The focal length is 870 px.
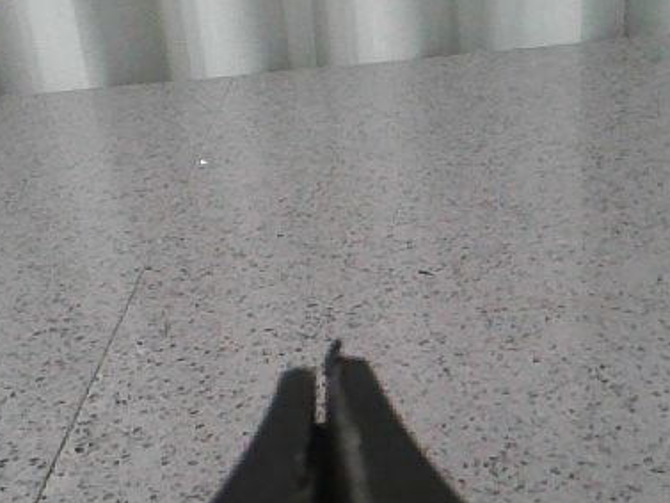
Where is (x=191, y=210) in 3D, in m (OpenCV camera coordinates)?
(-0.074, -0.021, 0.445)

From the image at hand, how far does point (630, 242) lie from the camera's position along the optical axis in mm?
369

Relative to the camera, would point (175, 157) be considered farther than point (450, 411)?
Yes

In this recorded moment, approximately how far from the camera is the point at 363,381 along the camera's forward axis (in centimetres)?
10.8

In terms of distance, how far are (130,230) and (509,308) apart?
7.65 inches

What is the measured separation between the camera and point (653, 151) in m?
0.460

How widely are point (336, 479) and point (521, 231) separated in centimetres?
30.9

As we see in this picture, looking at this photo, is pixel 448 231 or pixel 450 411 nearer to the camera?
pixel 450 411

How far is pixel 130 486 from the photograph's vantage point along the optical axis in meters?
0.261

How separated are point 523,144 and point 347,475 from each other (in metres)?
0.419

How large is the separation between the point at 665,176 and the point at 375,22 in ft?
1.045

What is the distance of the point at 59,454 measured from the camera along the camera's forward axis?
0.913 feet

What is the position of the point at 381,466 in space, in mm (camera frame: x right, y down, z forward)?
(4, 21, 88)

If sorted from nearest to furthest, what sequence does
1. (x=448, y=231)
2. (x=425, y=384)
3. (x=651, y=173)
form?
(x=425, y=384)
(x=448, y=231)
(x=651, y=173)

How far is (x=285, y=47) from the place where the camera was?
703 mm

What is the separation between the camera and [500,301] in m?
0.335

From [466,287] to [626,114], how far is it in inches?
8.94

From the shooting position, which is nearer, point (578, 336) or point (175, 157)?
point (578, 336)

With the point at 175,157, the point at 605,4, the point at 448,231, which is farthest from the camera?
the point at 605,4

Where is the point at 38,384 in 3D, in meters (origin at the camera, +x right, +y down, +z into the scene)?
(-0.105, 0.047, 0.313)

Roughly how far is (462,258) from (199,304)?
0.363 ft

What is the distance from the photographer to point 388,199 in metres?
0.433

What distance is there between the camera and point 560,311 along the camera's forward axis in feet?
1.067
